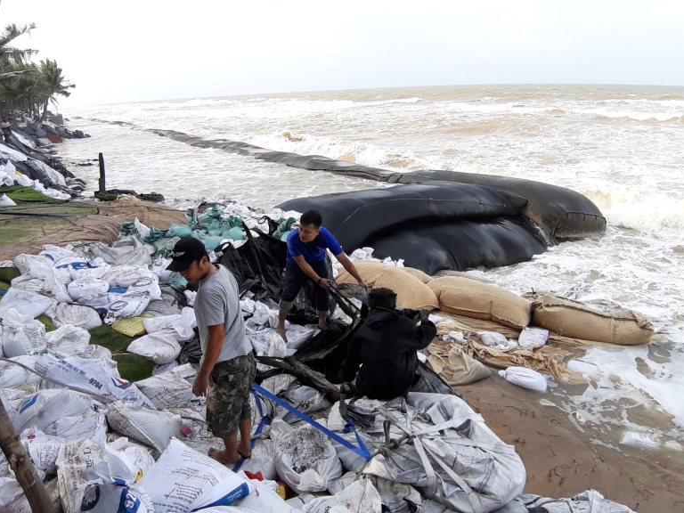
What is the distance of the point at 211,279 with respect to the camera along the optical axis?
8.33 ft

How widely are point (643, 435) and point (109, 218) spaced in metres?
6.59

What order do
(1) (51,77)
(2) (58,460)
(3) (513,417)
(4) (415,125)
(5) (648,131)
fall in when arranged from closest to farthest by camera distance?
(2) (58,460)
(3) (513,417)
(5) (648,131)
(4) (415,125)
(1) (51,77)

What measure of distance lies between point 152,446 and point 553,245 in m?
7.89

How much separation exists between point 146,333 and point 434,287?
309cm

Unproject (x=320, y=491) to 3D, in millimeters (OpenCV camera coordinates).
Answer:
(-122, 1278, 2806)

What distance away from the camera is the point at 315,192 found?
41.1 feet

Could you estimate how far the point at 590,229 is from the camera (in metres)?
9.56

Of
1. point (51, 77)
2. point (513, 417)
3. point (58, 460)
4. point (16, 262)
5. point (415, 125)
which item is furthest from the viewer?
point (51, 77)

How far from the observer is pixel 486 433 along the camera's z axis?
286 centimetres

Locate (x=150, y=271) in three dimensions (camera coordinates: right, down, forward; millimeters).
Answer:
(-2007, 153, 5276)

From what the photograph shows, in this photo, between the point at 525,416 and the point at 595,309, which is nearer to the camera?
the point at 525,416

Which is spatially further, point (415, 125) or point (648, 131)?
point (415, 125)

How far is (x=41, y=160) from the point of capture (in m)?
14.5

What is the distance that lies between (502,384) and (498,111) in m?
30.9

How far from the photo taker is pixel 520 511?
2.60 m

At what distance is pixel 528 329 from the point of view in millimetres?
5253

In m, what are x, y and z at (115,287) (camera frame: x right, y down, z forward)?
(-2.19, 0.30, 4.85)

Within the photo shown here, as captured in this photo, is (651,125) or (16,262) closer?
(16,262)

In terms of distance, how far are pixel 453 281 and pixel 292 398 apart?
283 cm

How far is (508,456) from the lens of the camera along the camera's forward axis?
273cm

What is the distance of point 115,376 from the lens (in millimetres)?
3275

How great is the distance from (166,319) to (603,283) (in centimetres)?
589
